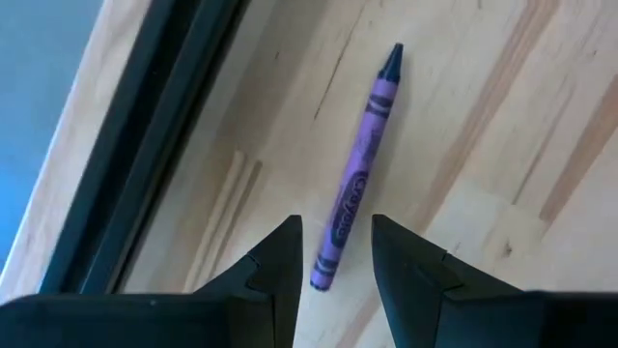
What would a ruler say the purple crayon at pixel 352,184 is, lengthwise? 0.093 meters
